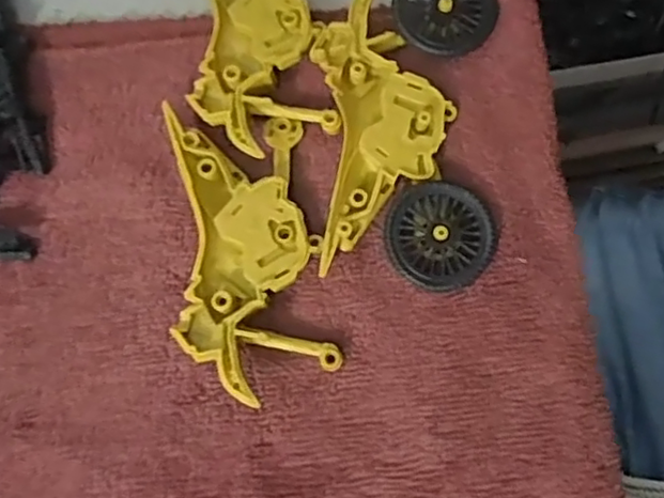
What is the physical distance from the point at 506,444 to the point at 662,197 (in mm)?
311

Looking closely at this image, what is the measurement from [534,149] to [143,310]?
15.0 cm

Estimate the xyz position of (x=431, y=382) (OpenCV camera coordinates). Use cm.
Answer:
(3.4, 4.5, 22.9)

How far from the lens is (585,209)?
46.9 centimetres

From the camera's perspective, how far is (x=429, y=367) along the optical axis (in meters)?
0.230

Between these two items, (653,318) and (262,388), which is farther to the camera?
(653,318)

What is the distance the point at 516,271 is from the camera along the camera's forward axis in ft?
0.757

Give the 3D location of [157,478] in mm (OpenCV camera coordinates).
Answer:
(-56, 74, 230)

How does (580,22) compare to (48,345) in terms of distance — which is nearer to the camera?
(48,345)

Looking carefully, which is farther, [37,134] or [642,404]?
[642,404]

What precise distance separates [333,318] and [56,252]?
0.102 meters

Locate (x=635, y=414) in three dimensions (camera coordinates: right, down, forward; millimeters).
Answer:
(172, 94, 371)

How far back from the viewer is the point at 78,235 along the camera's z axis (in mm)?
251

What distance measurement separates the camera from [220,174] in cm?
24.1

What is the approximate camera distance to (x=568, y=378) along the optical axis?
0.734ft

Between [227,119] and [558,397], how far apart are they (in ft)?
0.490

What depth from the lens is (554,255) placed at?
23.4 cm

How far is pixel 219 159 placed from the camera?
0.794 ft

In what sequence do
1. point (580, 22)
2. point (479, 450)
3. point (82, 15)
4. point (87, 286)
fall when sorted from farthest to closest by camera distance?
point (580, 22) → point (82, 15) → point (87, 286) → point (479, 450)

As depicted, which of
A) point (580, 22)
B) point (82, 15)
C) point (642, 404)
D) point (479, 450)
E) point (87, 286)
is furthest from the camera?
point (580, 22)

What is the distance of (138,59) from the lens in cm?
26.3

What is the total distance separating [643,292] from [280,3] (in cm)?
27.6

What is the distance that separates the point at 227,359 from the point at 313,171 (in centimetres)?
7.3
